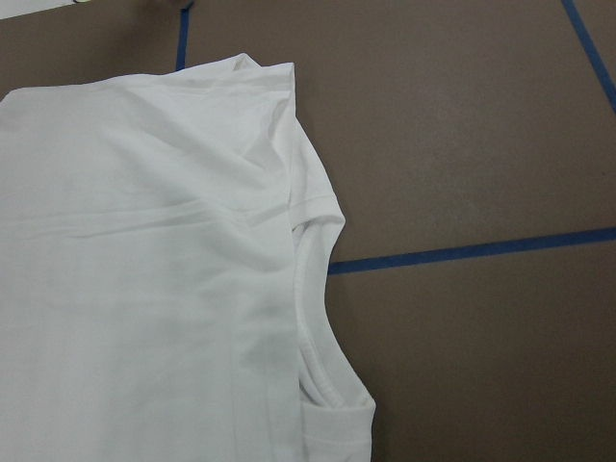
The real-world distance between point 277,267 and point 450,83 is approximately 237 mm.
Along the camera's viewing axis, point 384,144 is 394 mm out.
Seen from the camera, point 450,83 lies at a depth of 414 mm.
From the viewpoint of this photo, point 334,38 is 464 mm away.
